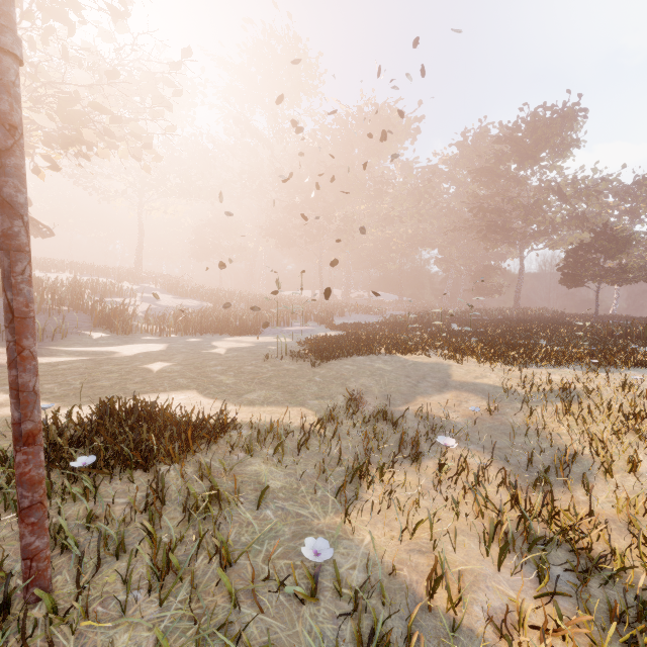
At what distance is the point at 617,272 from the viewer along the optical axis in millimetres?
28578

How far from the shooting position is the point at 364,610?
2.50 m

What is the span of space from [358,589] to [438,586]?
77cm

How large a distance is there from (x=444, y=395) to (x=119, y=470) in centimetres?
729

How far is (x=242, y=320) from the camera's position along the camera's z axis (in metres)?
22.7

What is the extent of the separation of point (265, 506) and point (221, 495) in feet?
1.70

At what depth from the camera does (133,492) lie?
11.6 ft

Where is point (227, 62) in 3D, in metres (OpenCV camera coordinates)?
(-14.18, -38.78, 48.00)

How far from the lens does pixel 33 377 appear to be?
225cm

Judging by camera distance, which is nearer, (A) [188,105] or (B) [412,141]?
(A) [188,105]

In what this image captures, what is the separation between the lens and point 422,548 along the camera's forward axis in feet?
10.4

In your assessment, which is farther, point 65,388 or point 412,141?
point 412,141

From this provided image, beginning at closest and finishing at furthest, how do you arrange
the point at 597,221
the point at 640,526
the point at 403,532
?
the point at 403,532 < the point at 640,526 < the point at 597,221

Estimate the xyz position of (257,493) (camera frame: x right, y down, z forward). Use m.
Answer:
(-0.77, 1.97, 3.74)

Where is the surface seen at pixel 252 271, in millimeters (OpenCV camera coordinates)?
(-12771, -9329, 57969)

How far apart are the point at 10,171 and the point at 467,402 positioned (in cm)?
867

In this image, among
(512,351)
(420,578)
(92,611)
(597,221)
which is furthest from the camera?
(597,221)

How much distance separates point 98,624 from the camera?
7.25 feet

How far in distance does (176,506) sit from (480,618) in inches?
115

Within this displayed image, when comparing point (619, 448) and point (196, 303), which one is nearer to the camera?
point (619, 448)

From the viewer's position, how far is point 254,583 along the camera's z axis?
8.42 ft

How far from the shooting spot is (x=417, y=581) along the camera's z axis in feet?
9.18

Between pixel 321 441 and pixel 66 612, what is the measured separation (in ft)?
12.0
